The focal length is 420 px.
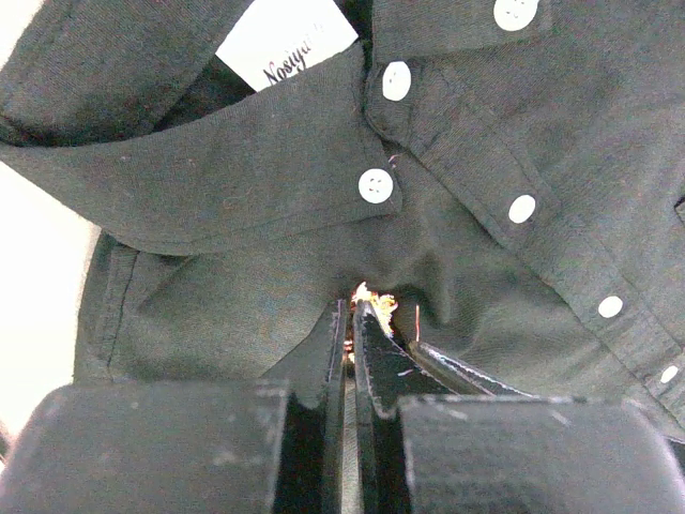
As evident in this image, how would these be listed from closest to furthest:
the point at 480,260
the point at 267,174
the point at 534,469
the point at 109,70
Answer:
the point at 534,469, the point at 109,70, the point at 267,174, the point at 480,260

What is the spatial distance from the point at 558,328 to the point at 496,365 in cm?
3.7

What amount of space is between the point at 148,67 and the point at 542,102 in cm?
12.1

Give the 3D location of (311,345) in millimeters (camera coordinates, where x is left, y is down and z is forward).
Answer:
(9, 21, 101)

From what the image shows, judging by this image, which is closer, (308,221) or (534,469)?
(534,469)

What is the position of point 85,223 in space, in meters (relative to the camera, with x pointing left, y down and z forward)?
(0.087, -0.011, 0.137)

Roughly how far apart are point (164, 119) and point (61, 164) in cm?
2.9

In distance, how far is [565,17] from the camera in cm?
12.5

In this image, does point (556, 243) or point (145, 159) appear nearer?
point (145, 159)

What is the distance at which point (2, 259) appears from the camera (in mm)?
136

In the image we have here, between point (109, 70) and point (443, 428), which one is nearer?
point (443, 428)

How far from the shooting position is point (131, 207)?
11.4 cm

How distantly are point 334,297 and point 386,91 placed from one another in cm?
7.3

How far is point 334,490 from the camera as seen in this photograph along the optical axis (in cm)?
6.8

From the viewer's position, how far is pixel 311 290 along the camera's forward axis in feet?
0.50

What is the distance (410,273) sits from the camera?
0.546ft

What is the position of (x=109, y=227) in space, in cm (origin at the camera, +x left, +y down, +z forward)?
(7.2, -0.9, 12.5)

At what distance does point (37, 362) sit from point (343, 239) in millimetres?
126

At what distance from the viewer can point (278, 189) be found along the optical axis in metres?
0.13

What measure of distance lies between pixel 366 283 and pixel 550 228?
0.271 ft

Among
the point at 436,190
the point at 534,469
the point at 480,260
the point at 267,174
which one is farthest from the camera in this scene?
the point at 480,260

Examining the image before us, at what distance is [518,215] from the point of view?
16.8 centimetres

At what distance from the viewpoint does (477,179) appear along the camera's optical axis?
14.6cm
